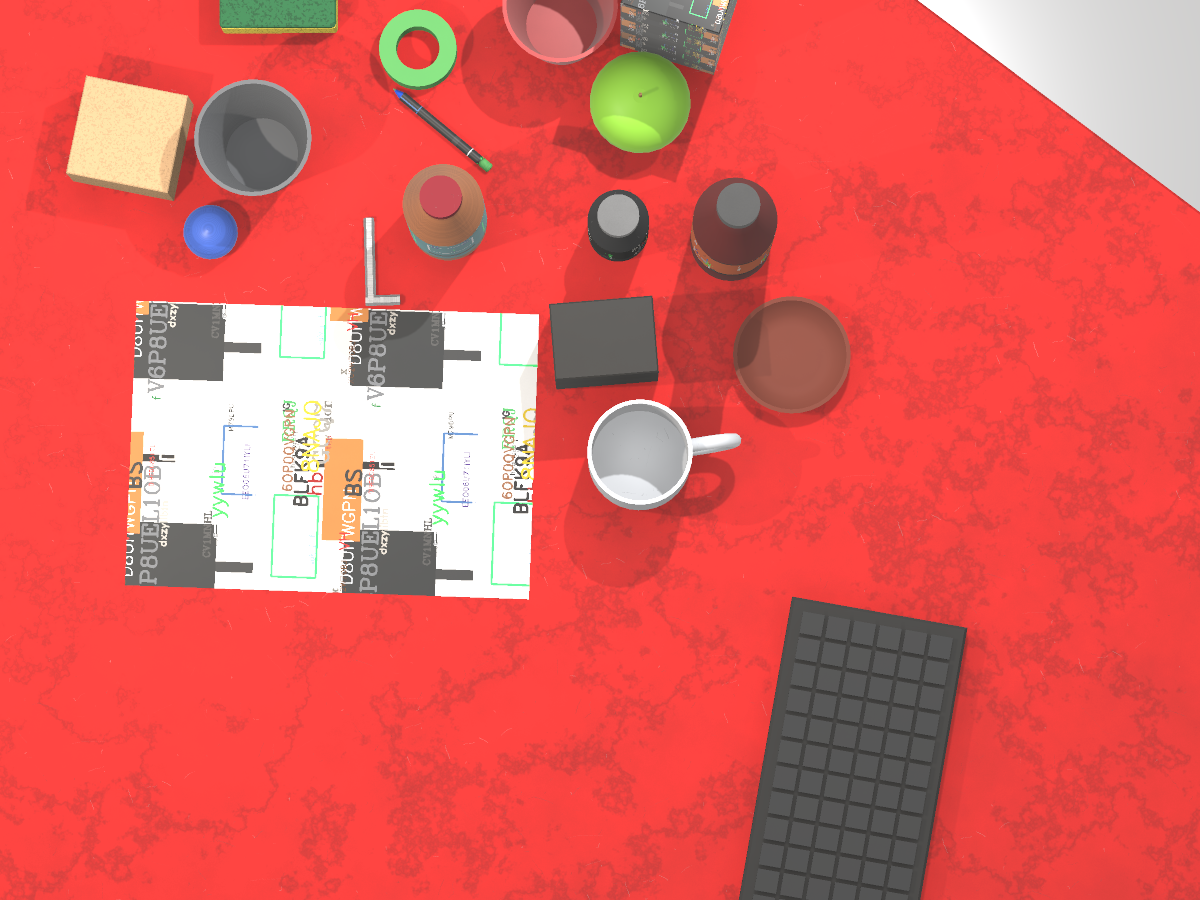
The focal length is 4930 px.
In camera coordinates, the cup at <252, 137> has a depth of 364 cm.
In camera coordinates, the box at <129, 138> has a depth of 359 cm.
In camera coordinates, the bottle at <733, 229> has a depth of 343 cm.
In camera coordinates, the point at <716, 61> has a depth of 360 cm.
In camera coordinates, the bowl at <791, 354> has a depth of 363 cm.
In camera coordinates, the point at <345, 432> has a depth of 363 cm.
